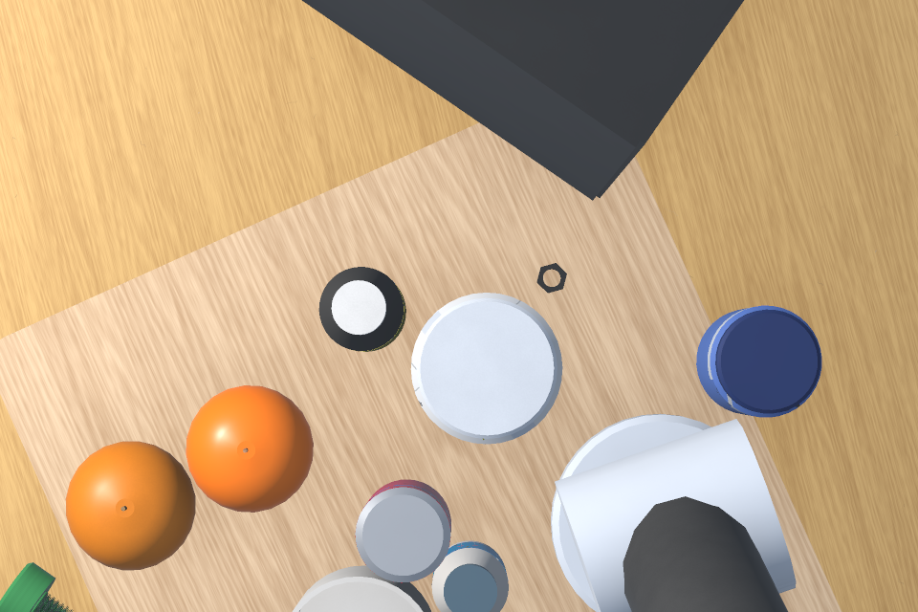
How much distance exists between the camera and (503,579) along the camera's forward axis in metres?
1.910

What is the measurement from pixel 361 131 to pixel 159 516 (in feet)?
0.861

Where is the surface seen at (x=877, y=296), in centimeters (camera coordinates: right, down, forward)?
(24.9, -0.5, 201.1)

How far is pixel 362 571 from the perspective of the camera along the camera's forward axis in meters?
1.952

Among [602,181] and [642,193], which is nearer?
[602,181]

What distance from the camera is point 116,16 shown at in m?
2.014

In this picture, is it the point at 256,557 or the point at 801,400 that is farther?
the point at 256,557

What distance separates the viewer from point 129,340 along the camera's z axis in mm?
2009

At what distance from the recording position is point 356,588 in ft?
6.570

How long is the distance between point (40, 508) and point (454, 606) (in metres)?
0.283

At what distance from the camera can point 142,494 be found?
1939 mm

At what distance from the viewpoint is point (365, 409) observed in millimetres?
2008

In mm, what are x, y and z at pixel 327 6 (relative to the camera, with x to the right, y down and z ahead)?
(-75, -171, 1922)

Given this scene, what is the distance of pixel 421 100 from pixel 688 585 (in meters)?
0.417

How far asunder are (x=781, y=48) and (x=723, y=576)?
41.7cm

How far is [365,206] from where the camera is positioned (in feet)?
6.596

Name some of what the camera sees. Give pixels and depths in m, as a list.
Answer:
- bottle (362,309): 1.860 m
- jar (759,361): 1.873 m
